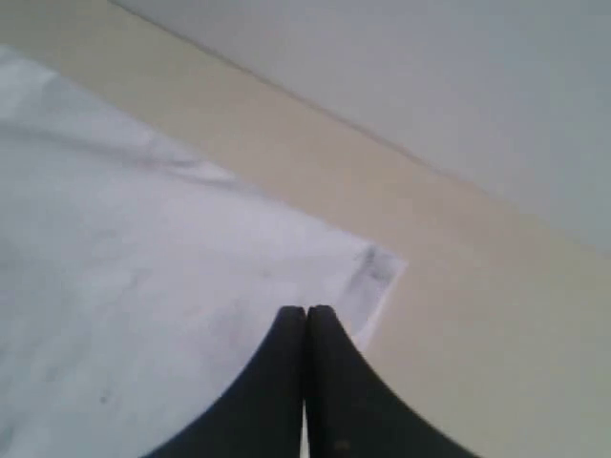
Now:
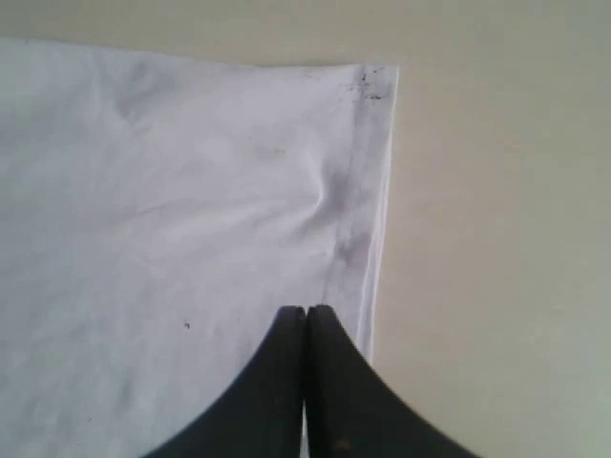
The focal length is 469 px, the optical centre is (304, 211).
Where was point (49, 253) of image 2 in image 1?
out of view
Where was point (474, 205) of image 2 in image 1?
out of view
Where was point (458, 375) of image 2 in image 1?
out of view
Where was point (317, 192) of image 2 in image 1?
hidden
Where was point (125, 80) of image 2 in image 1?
[126, 250]
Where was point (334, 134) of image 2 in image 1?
hidden
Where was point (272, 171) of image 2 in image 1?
hidden
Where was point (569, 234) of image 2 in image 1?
out of view
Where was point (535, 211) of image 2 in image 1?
out of view
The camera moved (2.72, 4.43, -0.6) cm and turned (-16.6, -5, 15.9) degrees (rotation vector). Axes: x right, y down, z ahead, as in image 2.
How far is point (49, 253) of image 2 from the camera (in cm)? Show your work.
Same point in image 1: out of view, so can't triangulate
Depth ≈ 25.7 cm
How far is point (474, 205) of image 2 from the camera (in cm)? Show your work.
Same point in image 1: out of view, so can't triangulate
Depth ≈ 26.8 cm
